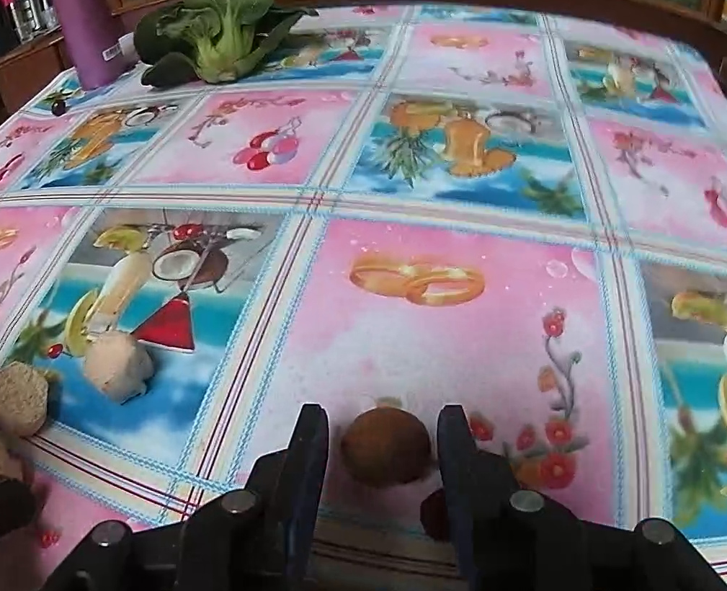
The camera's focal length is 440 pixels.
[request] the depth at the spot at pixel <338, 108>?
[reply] The distance from the camera to the spot at pixel <338, 108> comes out to 282 mm.
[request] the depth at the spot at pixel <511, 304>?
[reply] The distance from the camera to the spot at pixel <511, 304> comes out to 167 mm.
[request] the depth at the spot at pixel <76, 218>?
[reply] The distance from the camera to the spot at pixel <76, 218> comes out to 230 mm.
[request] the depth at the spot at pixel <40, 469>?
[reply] The distance from the camera to the spot at pixel <40, 469> comes out to 130 mm.
